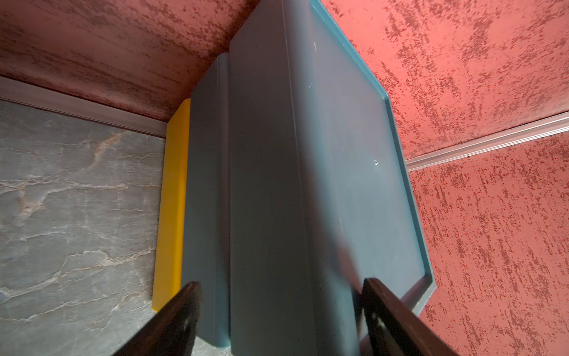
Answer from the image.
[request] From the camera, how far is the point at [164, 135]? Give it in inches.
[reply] about 10.5 inches
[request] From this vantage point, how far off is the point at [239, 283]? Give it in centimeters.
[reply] about 11.2 centimeters
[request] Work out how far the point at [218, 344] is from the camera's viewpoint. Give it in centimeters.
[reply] about 11.6 centimeters
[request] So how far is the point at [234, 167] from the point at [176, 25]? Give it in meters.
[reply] about 0.131 meters
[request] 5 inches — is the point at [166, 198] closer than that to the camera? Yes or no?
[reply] no
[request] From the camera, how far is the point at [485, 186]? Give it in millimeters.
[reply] about 540 millimeters
